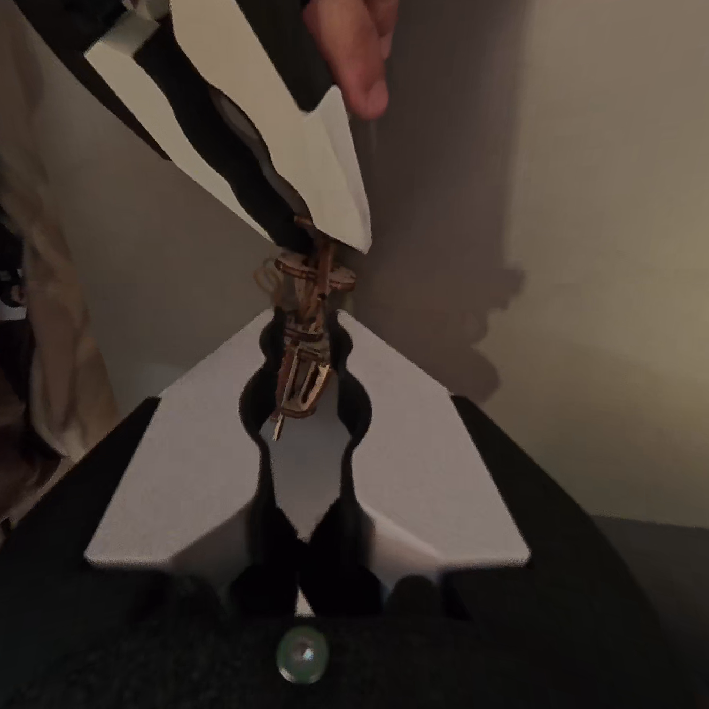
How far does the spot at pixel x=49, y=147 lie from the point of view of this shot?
The spot at pixel x=49, y=147 has a depth from the camera of 10.5 in.
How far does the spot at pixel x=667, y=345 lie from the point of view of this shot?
The spot at pixel x=667, y=345 has a depth from the camera of 6.1 in.
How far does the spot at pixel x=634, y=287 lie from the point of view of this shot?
The spot at pixel x=634, y=287 has a depth from the camera of 6.0 in.
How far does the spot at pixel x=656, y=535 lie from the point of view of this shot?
The spot at pixel x=656, y=535 has a depth from the camera of 6.9 in.
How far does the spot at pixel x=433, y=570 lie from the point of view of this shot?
The spot at pixel x=433, y=570 has a depth from the camera of 2.5 in.
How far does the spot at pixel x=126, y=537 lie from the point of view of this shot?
The spot at pixel x=126, y=537 has a depth from the camera of 2.5 in.
